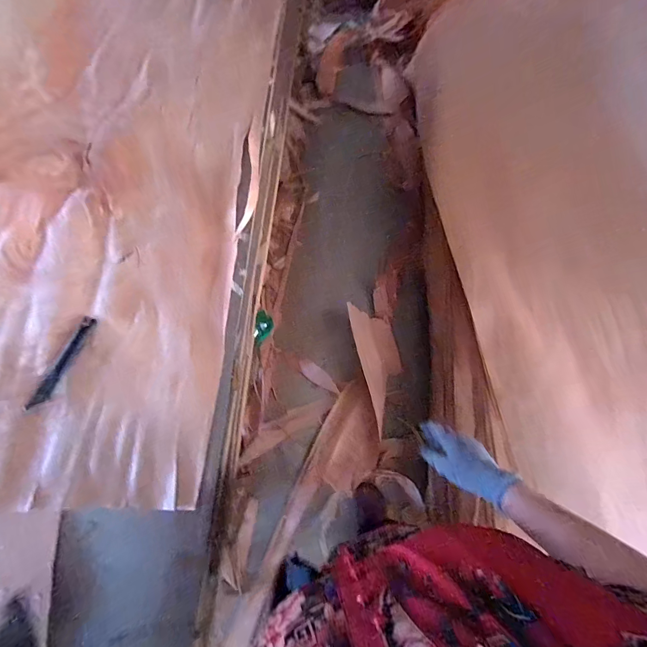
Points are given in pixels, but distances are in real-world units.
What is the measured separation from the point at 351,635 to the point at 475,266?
1056 millimetres

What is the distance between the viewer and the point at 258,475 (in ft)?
4.02

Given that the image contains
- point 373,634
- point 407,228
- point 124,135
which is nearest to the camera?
point 373,634

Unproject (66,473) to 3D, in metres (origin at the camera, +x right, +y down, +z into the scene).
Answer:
(-0.371, 0.217, 0.510)

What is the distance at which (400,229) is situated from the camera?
151.9 cm

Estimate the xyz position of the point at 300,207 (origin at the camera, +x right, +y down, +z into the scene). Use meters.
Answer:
(-0.106, -0.525, 1.600)

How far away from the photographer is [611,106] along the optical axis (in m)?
1.44

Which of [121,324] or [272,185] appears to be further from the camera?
[272,185]

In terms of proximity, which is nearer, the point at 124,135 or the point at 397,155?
the point at 124,135

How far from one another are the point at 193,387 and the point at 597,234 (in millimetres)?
1342

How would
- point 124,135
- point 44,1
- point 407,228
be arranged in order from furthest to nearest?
1. point 407,228
2. point 44,1
3. point 124,135

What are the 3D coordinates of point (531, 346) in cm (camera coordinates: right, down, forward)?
(61.9, 6.8, 104.8)

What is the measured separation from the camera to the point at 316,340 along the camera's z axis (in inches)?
53.60

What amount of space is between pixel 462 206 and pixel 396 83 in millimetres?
1096

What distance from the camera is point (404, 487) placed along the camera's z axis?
117.3 centimetres

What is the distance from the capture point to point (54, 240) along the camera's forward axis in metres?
0.63

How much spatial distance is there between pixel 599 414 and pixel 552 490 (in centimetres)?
25.2

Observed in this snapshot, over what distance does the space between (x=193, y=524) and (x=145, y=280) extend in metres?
0.41

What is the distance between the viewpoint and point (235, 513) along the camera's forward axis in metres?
1.17

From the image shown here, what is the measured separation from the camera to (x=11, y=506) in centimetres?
48.4

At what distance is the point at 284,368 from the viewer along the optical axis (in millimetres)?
1352

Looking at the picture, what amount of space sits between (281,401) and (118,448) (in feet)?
2.66

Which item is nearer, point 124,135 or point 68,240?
point 68,240
